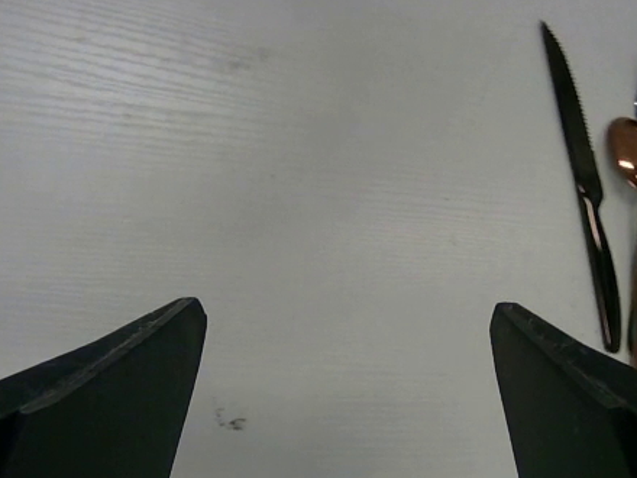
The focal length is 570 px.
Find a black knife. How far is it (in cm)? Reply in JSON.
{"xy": [587, 180], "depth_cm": 35.9}
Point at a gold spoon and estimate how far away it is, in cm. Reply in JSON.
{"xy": [636, 152], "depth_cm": 36.3}
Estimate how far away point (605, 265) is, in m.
0.36
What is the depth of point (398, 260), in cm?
32.1
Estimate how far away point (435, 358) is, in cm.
32.9
